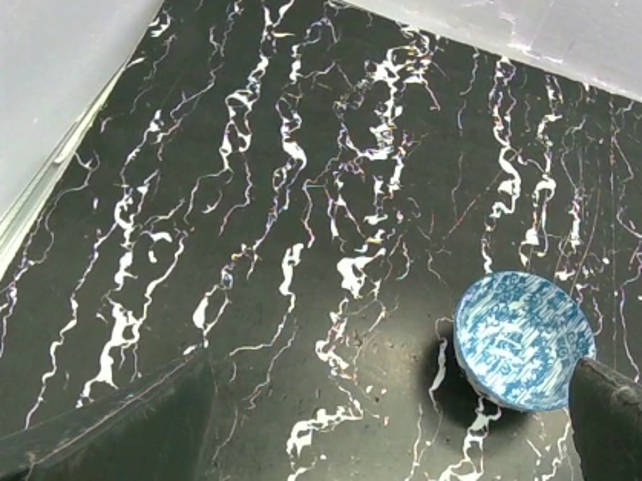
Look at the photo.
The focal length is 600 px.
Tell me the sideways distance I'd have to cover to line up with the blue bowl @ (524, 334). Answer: Right by 110 mm.
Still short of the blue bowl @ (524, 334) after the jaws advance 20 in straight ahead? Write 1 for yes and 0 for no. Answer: 0
